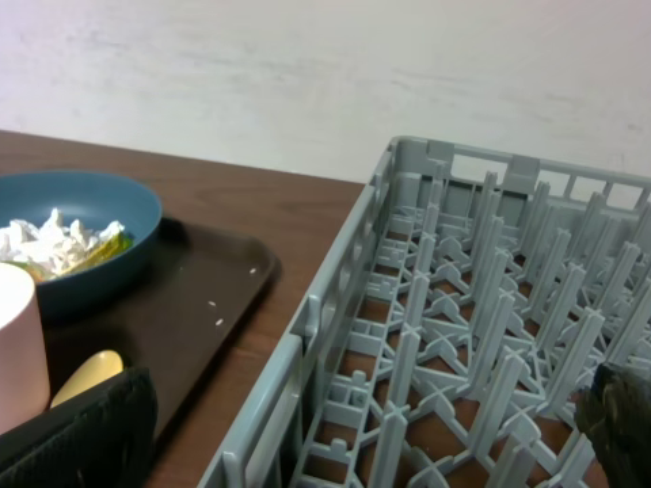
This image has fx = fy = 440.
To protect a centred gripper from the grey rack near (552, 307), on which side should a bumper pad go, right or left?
right

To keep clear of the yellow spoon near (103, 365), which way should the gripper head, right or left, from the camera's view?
right

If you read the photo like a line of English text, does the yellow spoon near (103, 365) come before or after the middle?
before

